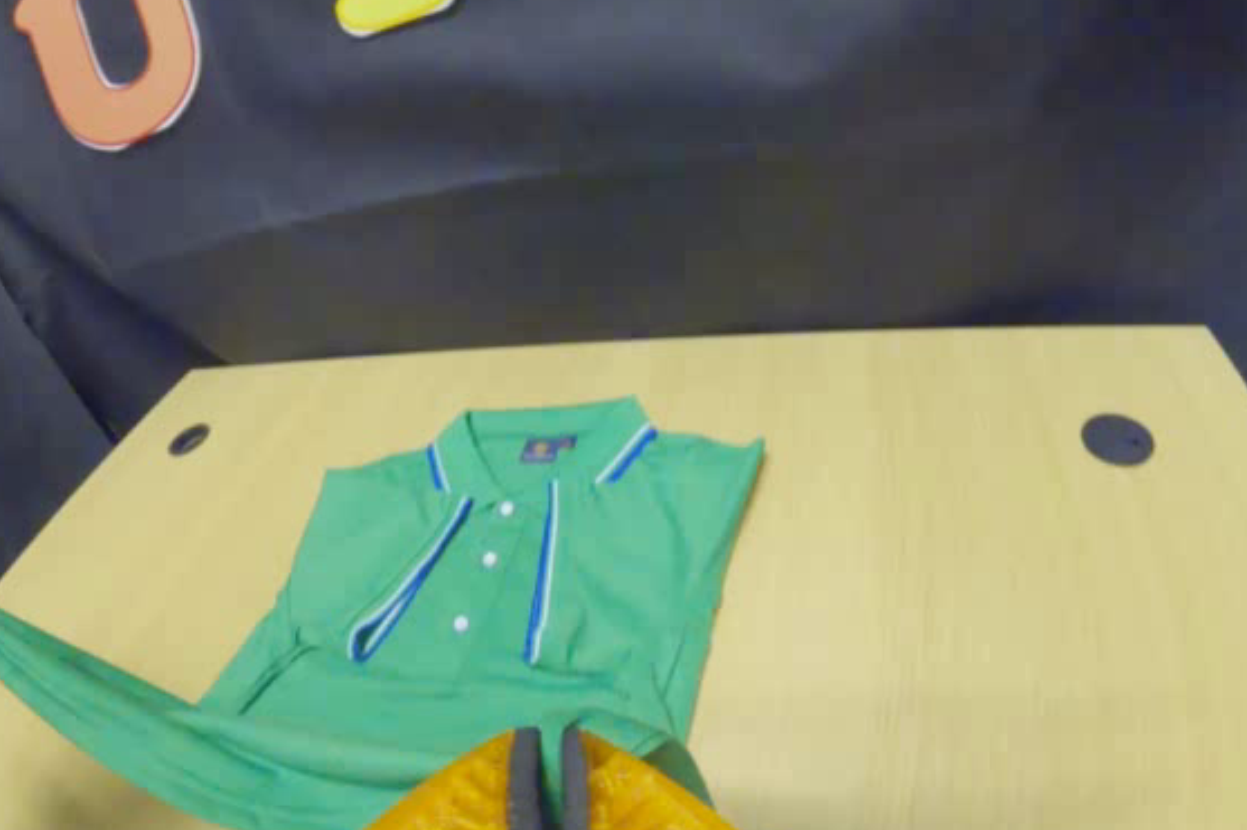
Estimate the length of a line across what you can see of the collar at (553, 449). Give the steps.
Actual size ≈ 17.3 cm
Opposite edges: (426, 460), (647, 441)
Size in pixels = √((647 - 426)² + (460 - 441)²) = 222 px
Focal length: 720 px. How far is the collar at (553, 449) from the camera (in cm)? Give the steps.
Distance = focal length × actual size / size in pixels = 720 × 17.3 / 222 = 56.1 cm
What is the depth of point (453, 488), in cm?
52.6
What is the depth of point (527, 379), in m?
0.64
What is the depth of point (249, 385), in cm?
78.3
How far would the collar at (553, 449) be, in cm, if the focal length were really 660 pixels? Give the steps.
Distance = focal length × actual size / size in pixels = 660 × 17.3 / 222 = 51.4 cm
